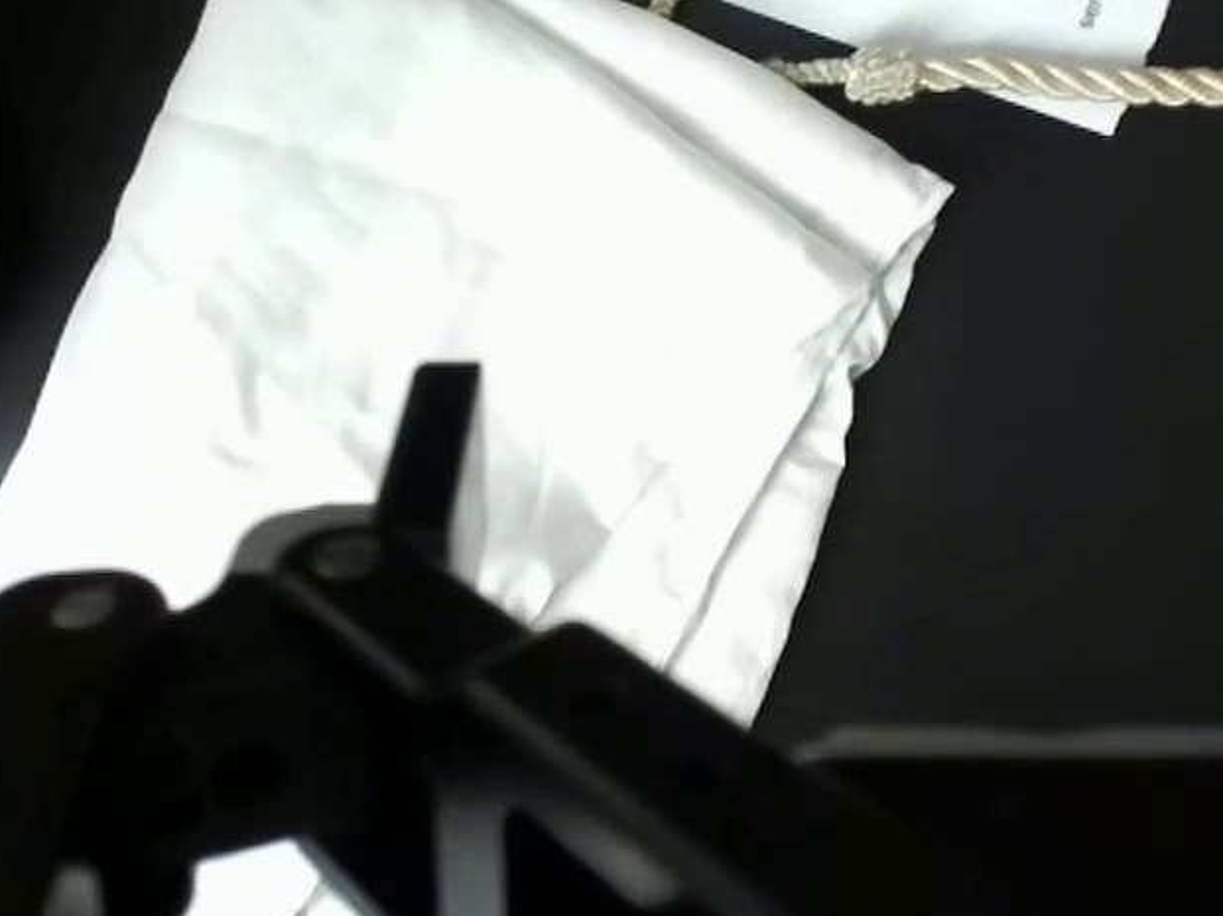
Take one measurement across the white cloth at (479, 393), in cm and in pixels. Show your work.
Real size ≈ 25.2 cm
Edge pixels: (115, 235), (816, 540)
Apparent size = √((816 − 115)² + (540 − 235)²) = 764 px
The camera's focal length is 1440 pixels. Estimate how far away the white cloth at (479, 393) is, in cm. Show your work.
Depth = focal length × real size / apparent size = 1440 × 25.2 / 764 = 47.5 cm
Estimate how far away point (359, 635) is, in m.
0.106
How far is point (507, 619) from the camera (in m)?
0.107
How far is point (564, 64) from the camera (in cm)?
45.0
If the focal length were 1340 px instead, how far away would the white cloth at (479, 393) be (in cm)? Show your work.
Depth = focal length × real size / apparent size = 1340 × 25.2 / 764 = 44.2 cm
